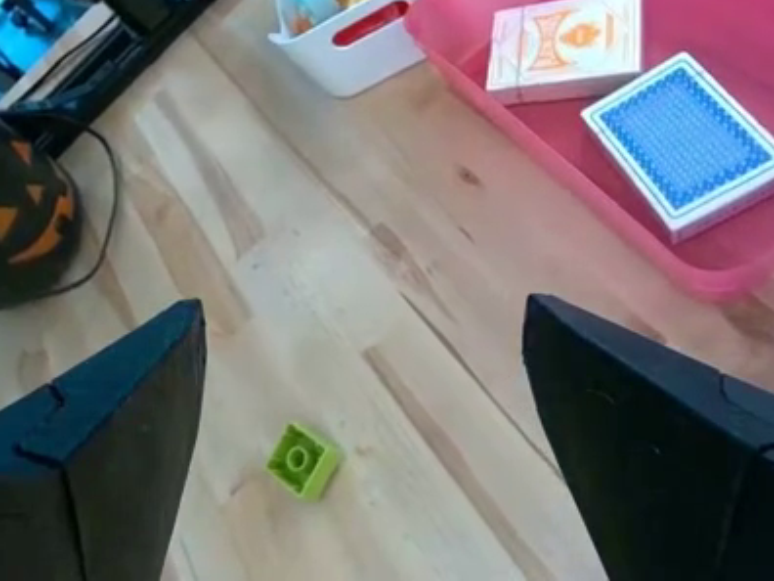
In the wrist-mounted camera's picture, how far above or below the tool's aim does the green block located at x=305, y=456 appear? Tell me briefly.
0.202 m down in the wrist view.
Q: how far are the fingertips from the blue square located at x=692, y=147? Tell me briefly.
The gap is 0.298 m.
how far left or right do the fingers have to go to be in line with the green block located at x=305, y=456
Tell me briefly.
Looks like 0.018 m left.
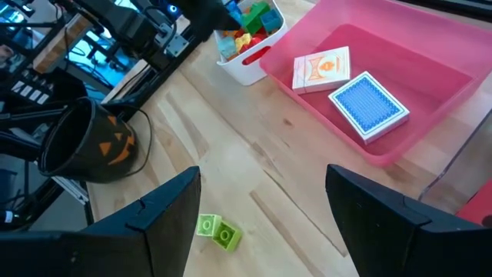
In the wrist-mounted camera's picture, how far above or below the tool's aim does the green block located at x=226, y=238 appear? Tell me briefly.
0.211 m down in the wrist view.
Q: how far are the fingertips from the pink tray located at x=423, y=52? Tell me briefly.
The gap is 0.378 m.
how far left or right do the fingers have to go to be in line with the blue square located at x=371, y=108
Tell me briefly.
Looks like 0.163 m right.
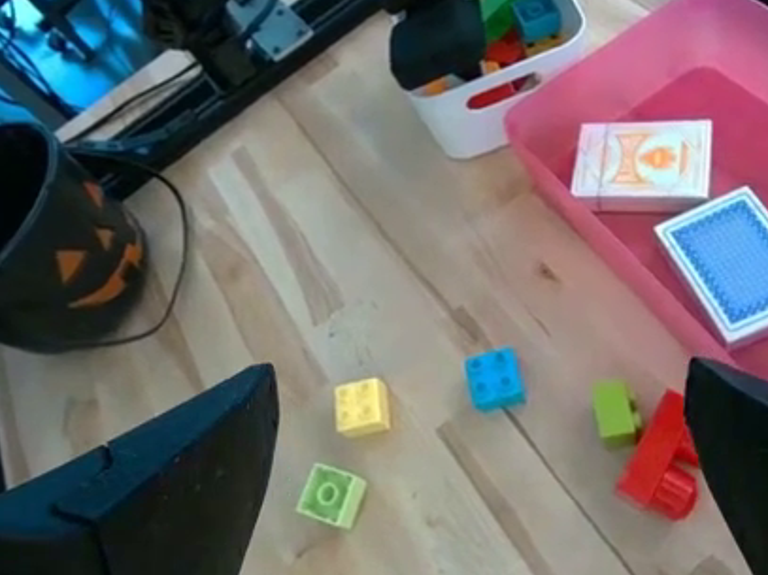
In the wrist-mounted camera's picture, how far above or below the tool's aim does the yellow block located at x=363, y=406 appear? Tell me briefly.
0.161 m down in the wrist view.
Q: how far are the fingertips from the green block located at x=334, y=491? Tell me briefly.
The gap is 0.313 m.
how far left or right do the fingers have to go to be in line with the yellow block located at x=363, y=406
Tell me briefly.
Looks like 0.062 m left.
